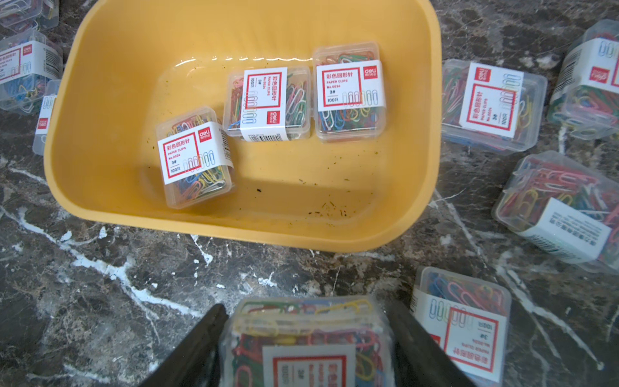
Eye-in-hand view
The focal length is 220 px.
Identify whichever of the spot at (174,356) and the tilted box at (194,157) lies farther from the camera.
a: the tilted box at (194,157)
b: the spot at (174,356)
a: the tilted box at (194,157)
Taking depth into account, what's the distance between the yellow storage tray at (84,151) and the spot at (560,150)?
a: 71.3 centimeters
b: 279.4 centimeters
c: 36.0 centimeters
d: 141.2 centimeters
c: 36.0 centimeters
Checking: how far is the tilted box at (194,157) from the spot at (73,104)?
a: 4.2 centimeters
b: 8.6 centimeters
b: 8.6 centimeters
